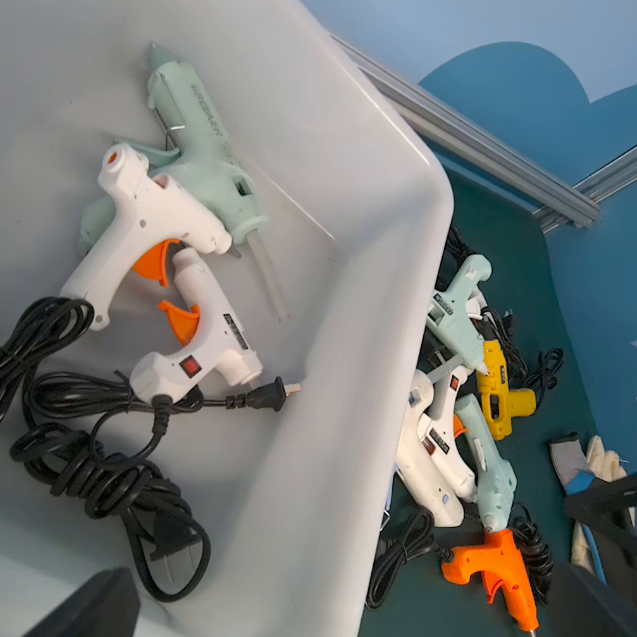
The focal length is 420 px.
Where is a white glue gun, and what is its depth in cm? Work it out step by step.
Pixel: (160, 212)
Endpoints: (62, 295), (181, 187)
Apparent span = √((181 - 62)² + (295 - 187)²) = 161 px
Real span ≈ 9.4 cm
Distance from the camera = focal length · real span / apparent span = 420 · 9.4 / 161 = 24.5 cm
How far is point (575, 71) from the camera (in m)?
0.535
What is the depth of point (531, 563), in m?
0.444
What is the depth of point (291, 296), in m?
0.379
